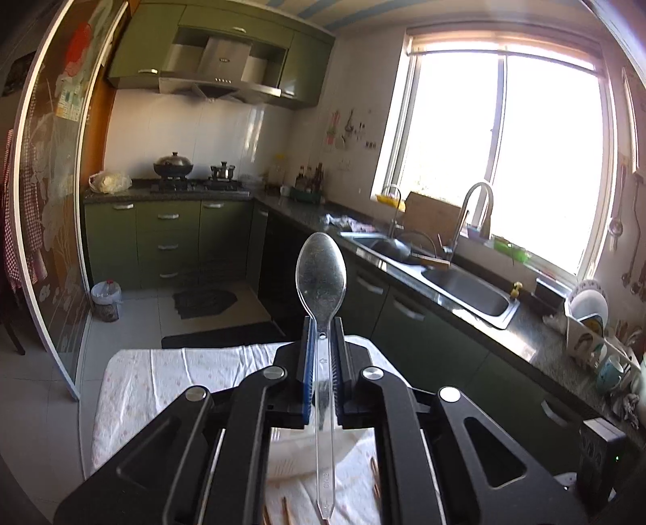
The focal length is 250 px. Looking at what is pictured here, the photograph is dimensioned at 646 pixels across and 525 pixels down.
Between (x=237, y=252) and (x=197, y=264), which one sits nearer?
(x=197, y=264)

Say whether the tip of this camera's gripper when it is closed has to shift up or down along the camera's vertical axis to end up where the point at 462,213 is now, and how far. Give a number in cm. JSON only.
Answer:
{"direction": "up", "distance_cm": 26.3}

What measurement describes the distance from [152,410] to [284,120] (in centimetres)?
242.8

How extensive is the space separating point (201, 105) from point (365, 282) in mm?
1943

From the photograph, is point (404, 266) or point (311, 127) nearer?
point (404, 266)

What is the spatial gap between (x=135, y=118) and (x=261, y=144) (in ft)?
3.968

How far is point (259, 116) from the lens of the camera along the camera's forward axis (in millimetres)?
1934

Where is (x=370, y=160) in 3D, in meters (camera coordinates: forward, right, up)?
(1.547, 0.329, 0.699)

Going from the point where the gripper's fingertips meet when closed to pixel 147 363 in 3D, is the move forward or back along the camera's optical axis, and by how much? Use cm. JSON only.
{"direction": "forward", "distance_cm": 21.9}

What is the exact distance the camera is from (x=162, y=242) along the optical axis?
1.447 meters

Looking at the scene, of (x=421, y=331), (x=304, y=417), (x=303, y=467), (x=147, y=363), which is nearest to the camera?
(x=304, y=417)

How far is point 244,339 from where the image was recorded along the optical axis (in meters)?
1.448

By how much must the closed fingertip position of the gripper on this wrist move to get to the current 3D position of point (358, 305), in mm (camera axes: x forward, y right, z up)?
(809, 144, -124)

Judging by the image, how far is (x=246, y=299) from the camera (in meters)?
1.863

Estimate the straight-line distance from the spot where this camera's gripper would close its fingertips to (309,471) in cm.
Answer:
26.6

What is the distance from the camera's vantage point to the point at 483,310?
2.849 ft

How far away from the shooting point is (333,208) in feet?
5.729

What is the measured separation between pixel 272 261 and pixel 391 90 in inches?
55.01

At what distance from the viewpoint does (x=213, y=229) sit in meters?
1.634

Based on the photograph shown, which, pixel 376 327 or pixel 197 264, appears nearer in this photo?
pixel 376 327

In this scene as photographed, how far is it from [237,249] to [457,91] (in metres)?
1.889

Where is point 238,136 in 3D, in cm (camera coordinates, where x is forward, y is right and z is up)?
(191.2, -73.3, 113.8)

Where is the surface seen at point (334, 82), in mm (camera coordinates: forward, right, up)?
(1667, 109, 1521)

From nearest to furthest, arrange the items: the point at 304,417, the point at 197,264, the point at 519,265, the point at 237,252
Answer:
1. the point at 304,417
2. the point at 519,265
3. the point at 197,264
4. the point at 237,252

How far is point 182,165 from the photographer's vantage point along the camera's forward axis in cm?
146.7

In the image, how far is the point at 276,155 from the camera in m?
2.161

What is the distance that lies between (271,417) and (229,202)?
5.715 feet
